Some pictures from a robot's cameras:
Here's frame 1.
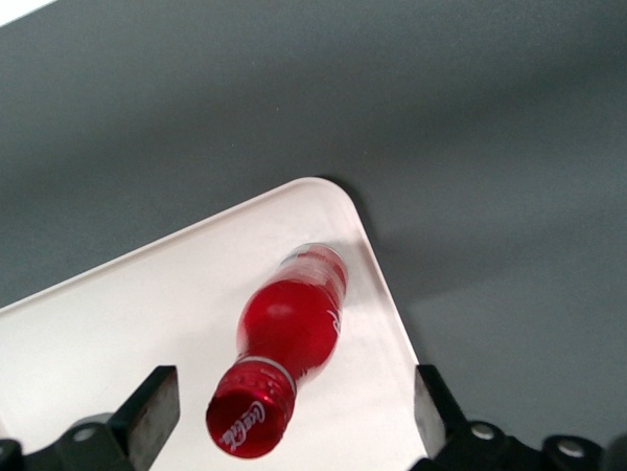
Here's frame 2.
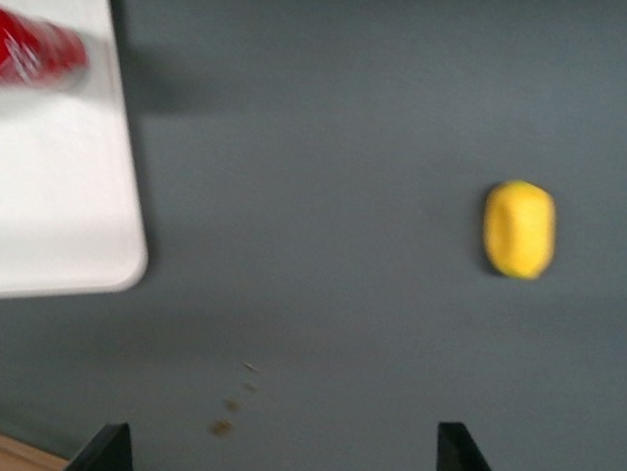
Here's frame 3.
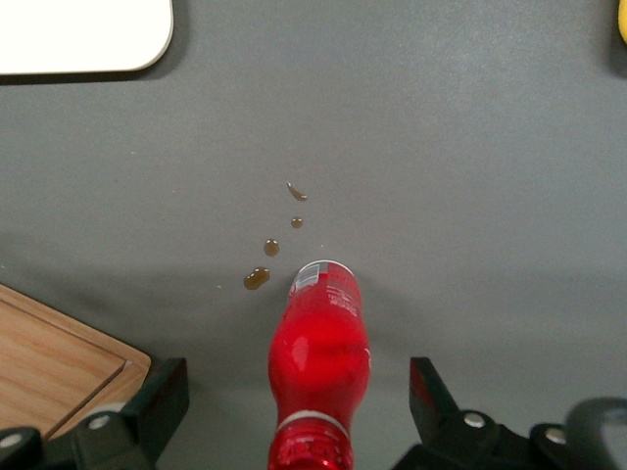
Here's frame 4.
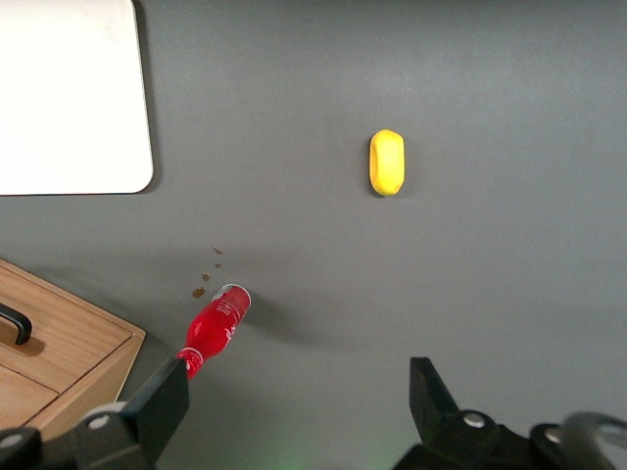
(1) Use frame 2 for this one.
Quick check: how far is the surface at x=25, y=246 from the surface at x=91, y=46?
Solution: roughly 180 millimetres
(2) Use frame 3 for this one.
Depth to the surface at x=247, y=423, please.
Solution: 319 millimetres from the camera.
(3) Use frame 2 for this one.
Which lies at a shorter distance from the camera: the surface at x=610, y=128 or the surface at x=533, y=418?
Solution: That's the surface at x=610, y=128.
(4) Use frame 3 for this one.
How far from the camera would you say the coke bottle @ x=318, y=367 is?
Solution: Around 160 millimetres.
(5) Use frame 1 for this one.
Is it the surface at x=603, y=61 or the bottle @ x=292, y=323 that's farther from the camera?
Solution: It would be the surface at x=603, y=61.
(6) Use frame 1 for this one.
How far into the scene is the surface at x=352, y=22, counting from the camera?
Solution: About 277 millimetres.
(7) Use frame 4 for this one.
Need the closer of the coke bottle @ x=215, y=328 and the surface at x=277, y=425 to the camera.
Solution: The coke bottle @ x=215, y=328 is the nearer one.
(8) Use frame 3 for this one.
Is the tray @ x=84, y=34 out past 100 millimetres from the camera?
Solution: yes
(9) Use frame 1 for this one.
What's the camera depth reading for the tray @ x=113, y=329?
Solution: Its depth is about 329 millimetres.
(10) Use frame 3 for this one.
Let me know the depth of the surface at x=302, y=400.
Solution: Somewhere near 144 millimetres.
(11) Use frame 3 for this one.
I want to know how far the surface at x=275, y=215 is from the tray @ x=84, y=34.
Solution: approx 182 millimetres
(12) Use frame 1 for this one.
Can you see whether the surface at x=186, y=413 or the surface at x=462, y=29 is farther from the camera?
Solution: That would be the surface at x=186, y=413.
